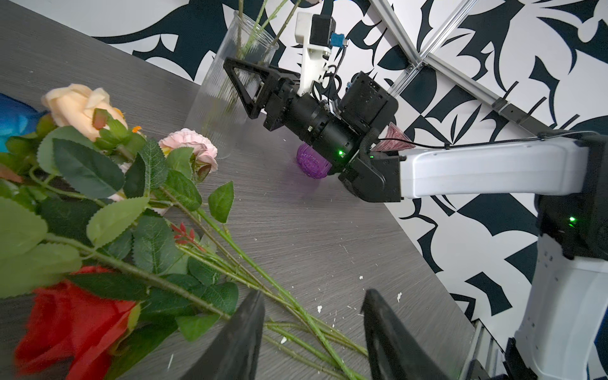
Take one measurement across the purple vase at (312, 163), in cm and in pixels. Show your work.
Actual size: about 9.8 cm
Opposite edges: (297, 151), (326, 175)
Apparent size = sqrt((326 - 297)^2 + (175 - 151)^2) = 38 px
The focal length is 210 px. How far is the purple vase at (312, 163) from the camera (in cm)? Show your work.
Depth = focal length * actual size / apparent size = 210 * 9.8 / 38 = 54.2 cm
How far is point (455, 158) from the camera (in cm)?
26.0
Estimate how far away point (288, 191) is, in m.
0.454
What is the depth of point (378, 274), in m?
0.463
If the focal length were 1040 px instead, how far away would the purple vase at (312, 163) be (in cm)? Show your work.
Depth = focal length * actual size / apparent size = 1040 * 9.8 / 38 = 268.2 cm
